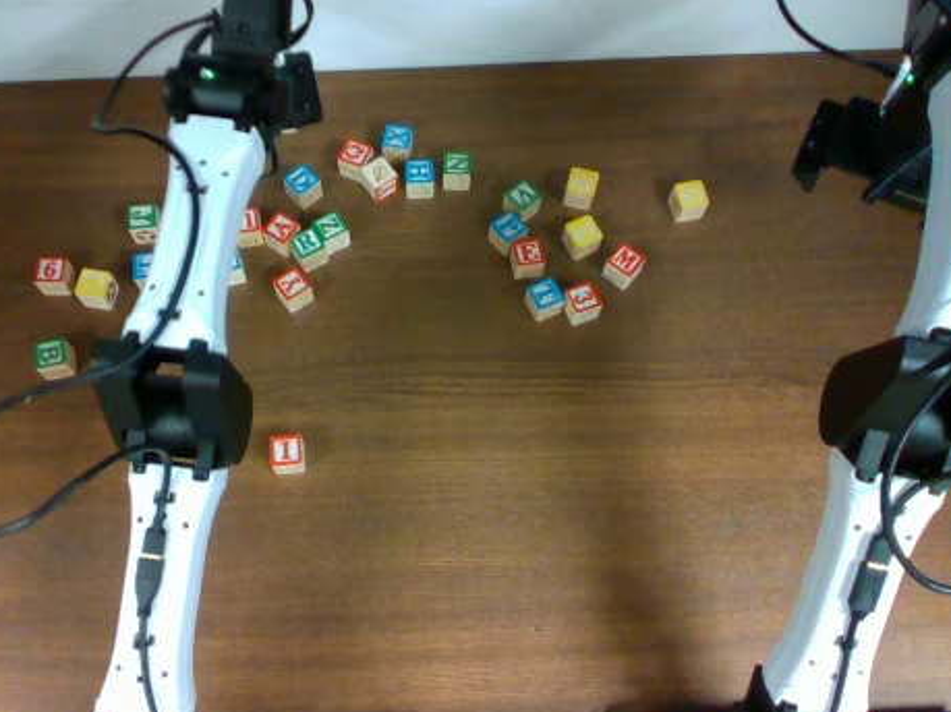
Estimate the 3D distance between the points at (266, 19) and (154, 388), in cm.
30.0
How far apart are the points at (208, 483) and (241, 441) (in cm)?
4.0
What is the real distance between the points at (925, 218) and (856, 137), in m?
0.104
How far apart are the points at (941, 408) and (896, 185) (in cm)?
22.7
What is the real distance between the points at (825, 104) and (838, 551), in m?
0.381
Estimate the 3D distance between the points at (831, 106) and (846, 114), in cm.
2.9
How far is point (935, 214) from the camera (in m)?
0.600
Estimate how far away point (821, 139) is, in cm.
78.7
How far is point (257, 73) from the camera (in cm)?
69.7
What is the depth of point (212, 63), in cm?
70.2
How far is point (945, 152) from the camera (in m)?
0.599
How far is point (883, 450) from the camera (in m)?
0.610
